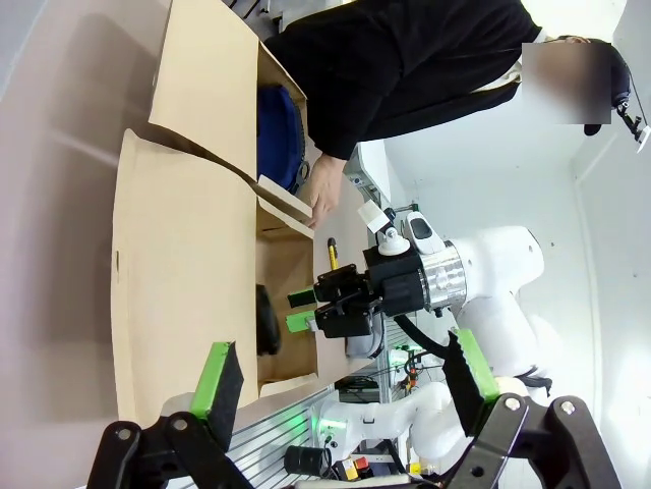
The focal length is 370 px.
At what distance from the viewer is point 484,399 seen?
0.309 ft

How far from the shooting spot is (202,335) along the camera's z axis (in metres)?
0.315

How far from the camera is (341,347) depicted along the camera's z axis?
3.018 ft

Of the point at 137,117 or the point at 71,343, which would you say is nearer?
the point at 71,343

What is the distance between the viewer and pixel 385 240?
450 mm

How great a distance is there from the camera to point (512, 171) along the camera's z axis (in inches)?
129.40

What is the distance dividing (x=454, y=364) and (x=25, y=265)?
1.024ft

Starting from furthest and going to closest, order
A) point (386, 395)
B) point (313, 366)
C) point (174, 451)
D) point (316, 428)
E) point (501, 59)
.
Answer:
point (386, 395) → point (316, 428) → point (501, 59) → point (313, 366) → point (174, 451)

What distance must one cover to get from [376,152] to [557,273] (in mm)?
2354

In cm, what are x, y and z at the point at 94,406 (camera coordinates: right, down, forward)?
(-21.3, 14.5, 27.2)

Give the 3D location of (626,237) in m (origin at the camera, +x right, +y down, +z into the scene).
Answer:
(2.434, -0.098, 2.281)

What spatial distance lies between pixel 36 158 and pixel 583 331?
3658 millimetres

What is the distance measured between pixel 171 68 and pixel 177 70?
0.010 meters

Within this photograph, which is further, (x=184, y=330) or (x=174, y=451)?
(x=184, y=330)

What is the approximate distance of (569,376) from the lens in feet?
8.777

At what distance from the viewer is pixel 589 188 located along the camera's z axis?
9.162 feet

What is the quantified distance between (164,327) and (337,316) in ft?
0.712

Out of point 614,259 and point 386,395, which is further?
point 614,259

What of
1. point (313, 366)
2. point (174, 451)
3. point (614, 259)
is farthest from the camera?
point (614, 259)

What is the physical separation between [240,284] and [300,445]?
72.3cm

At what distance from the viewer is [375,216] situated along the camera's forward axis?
0.442 metres

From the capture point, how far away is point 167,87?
297 mm

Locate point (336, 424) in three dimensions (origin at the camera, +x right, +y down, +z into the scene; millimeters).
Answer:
(32, 512, 1005)
